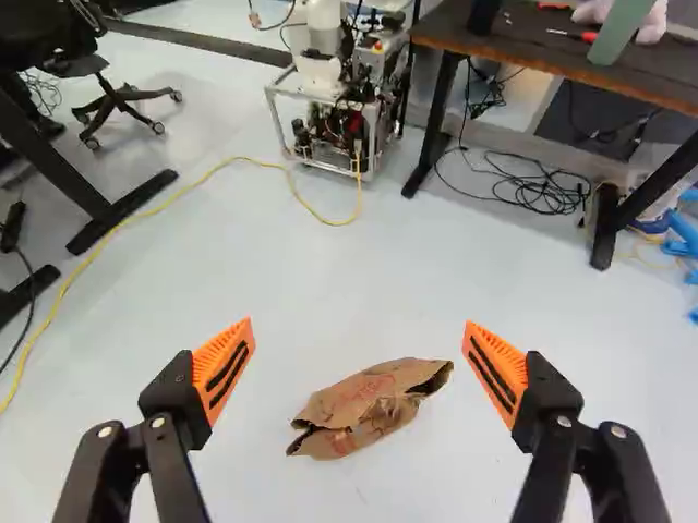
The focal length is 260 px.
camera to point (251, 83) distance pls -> About 1865 mm.
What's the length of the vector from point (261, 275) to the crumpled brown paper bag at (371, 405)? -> About 705 mm.
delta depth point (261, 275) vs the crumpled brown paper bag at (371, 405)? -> About 503 mm.
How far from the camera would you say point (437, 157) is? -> About 1410 mm.
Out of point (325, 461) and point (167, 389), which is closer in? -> Point (167, 389).
